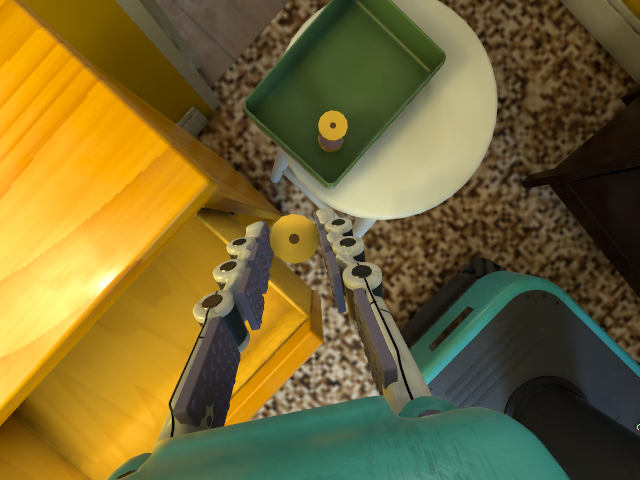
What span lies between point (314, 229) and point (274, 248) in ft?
0.093

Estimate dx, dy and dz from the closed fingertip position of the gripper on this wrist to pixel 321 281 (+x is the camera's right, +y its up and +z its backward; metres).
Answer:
(0.021, -0.128, -0.629)

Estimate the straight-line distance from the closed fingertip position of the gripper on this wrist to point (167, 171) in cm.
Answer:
10.1

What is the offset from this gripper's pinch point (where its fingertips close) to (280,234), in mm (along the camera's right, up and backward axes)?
(-9, 6, -9)

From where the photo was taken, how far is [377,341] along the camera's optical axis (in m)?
0.067

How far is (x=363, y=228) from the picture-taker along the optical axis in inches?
18.58

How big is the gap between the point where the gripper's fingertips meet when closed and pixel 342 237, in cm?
3.9

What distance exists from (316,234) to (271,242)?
0.029 metres

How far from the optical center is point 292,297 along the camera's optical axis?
0.776ft

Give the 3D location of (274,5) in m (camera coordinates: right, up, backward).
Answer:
(-0.135, 0.698, -0.732)

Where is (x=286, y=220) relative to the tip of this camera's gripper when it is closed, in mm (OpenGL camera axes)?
(-5, 15, -8)

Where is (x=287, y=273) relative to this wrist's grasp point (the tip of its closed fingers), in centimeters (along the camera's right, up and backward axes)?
(-2.4, -3.8, -15.0)

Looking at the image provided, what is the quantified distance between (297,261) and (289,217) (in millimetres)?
29

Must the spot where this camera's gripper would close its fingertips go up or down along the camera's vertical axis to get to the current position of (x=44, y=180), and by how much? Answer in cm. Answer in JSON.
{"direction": "up", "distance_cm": 4.3}

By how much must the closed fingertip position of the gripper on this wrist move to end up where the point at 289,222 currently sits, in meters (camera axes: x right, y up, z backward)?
(-0.004, 0.014, -0.009)

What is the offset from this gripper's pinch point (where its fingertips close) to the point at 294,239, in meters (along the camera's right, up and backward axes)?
(0.000, 0.003, -0.009)

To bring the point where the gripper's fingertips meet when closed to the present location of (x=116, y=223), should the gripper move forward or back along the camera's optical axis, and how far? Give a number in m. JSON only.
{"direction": "forward", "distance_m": 0.019}

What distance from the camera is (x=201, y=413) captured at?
0.211ft

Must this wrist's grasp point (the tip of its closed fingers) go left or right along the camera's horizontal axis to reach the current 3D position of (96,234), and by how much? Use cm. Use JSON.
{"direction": "left", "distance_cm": 13.6}

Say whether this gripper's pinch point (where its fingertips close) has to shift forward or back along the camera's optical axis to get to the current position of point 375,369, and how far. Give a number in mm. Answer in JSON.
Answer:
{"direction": "back", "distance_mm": 80}
